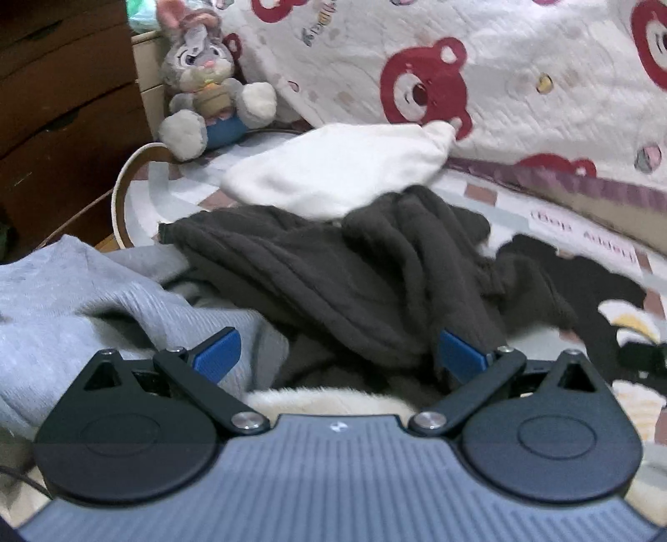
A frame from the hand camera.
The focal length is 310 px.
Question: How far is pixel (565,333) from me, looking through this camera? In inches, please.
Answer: Approximately 13.2 in.

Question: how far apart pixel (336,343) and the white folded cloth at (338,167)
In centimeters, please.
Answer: Approximately 33.1 cm.

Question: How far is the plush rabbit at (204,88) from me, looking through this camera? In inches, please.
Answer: Approximately 25.1 in.

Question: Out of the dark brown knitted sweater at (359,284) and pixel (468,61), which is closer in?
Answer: The dark brown knitted sweater at (359,284).

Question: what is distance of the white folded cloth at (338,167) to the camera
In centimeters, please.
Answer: Approximately 51.2 cm.

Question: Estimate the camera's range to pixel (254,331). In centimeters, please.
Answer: Approximately 26.9 cm.

